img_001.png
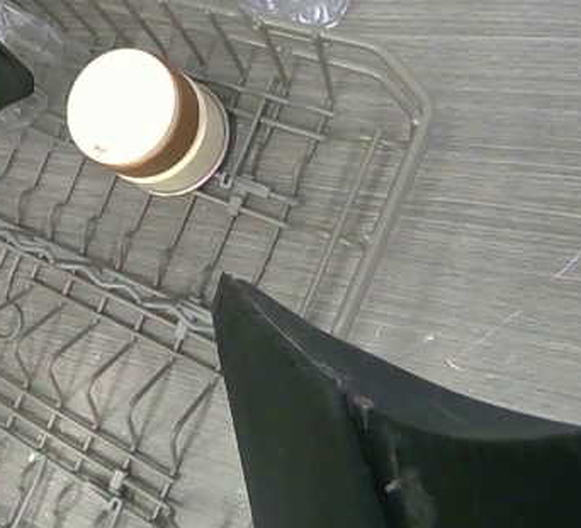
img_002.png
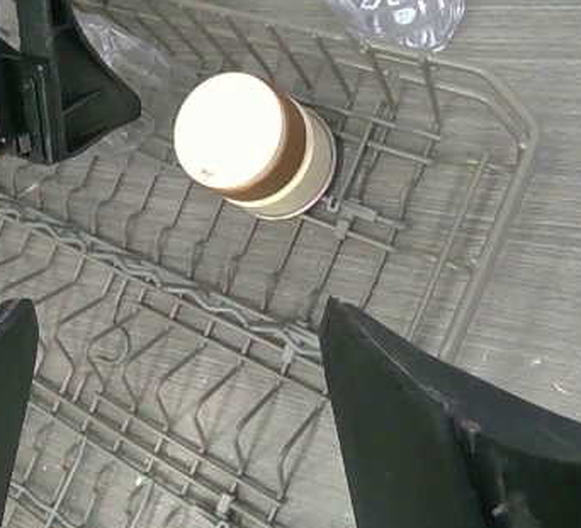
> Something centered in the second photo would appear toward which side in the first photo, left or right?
Left.
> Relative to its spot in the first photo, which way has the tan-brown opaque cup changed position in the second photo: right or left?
Right.
